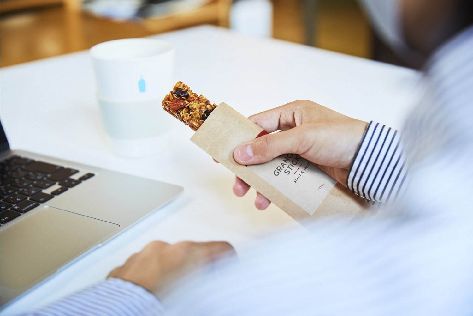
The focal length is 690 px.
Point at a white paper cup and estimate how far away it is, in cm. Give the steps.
Location: (133, 93)
Edge pixels: (131, 38), (136, 157)
Apparent span = √((136 - 131)² + (157 - 38)²) = 119 px
True span ≈ 11.6 cm
Distance from the camera = focal length · true span / apparent span = 690 · 11.6 / 119 = 67.3 cm
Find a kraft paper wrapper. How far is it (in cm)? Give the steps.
Location: (244, 131)
Edge pixels: (202, 125), (352, 216)
Apparent span = √((352 - 202)² + (216 - 125)²) = 175 px
True span ≈ 14.5 cm
Distance from the camera = focal length · true span / apparent span = 690 · 14.5 / 175 = 57.2 cm
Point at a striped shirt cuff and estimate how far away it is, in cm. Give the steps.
Location: (379, 165)
Edge pixels: (374, 201), (383, 125)
Apparent span = √((383 - 374)² + (201 - 125)²) = 77 px
True span ≈ 6.5 cm
Distance from the camera = focal length · true span / apparent span = 690 · 6.5 / 77 = 58.2 cm
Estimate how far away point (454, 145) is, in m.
0.43
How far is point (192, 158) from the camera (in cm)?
72.6
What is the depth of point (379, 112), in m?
0.82
